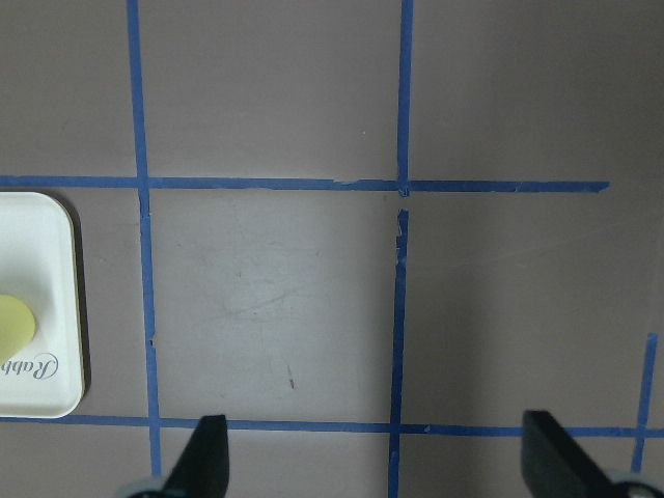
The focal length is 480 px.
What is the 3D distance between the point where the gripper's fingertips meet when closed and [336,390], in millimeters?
324

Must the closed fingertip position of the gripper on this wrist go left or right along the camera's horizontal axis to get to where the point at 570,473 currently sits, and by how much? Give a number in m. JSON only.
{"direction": "right", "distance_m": 0.044}

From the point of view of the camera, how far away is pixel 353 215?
1.460 ft

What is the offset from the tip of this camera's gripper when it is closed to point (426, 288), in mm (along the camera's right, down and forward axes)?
(75, -21, 295)

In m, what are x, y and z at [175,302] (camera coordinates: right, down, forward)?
(-0.153, 0.050, 0.464)

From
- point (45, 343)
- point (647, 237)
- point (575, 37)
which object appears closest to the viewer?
point (575, 37)

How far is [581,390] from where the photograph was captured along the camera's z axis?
0.467 m

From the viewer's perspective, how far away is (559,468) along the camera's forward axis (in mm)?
121

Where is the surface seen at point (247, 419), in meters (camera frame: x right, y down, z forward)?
(-0.088, 0.169, 0.482)

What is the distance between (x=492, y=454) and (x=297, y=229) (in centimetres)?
29.7

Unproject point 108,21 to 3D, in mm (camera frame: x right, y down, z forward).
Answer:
(-199, -202, 422)

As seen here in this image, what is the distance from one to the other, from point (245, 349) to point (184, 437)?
11.5 centimetres

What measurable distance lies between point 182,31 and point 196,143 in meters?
0.097

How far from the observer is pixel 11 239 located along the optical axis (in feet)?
1.488

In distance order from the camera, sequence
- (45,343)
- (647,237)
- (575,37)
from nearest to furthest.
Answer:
(575,37) < (647,237) < (45,343)

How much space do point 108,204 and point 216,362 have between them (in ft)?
0.595

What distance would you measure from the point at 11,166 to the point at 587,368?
0.577 m

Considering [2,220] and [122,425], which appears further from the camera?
[122,425]

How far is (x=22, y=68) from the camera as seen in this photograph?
16.95 inches

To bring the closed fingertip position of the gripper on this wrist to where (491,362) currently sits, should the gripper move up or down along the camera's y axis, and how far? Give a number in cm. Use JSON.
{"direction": "down", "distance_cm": 5.1}

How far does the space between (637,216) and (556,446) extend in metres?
0.392

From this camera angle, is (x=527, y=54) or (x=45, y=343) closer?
(x=527, y=54)

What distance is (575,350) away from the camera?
46.1 centimetres

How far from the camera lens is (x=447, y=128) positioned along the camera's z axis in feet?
1.409

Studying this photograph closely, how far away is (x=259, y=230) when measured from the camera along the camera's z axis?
0.450 m

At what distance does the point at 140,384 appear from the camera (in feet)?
1.571

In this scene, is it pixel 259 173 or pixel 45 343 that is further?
pixel 45 343
